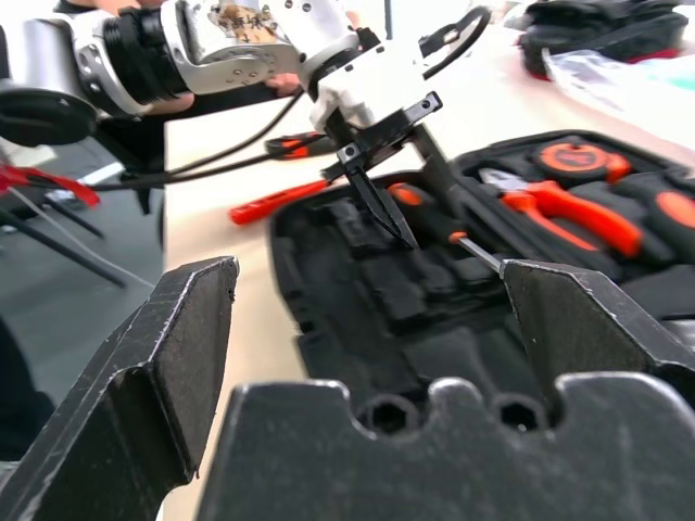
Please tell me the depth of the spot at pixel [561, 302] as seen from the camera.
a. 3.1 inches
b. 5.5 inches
a

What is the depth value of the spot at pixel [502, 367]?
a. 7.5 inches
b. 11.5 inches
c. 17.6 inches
a

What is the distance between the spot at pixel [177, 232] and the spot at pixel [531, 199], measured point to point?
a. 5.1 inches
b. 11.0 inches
b

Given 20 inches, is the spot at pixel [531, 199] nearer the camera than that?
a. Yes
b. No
a

